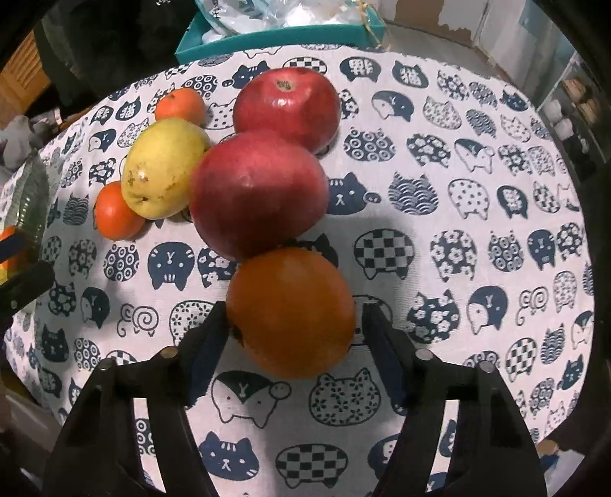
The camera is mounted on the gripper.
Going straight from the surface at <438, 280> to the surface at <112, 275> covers 9.7 inches.
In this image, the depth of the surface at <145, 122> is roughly 7.3 inches.
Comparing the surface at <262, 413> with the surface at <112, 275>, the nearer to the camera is the surface at <262, 413>.
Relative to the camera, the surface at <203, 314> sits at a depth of 5.6 inches.
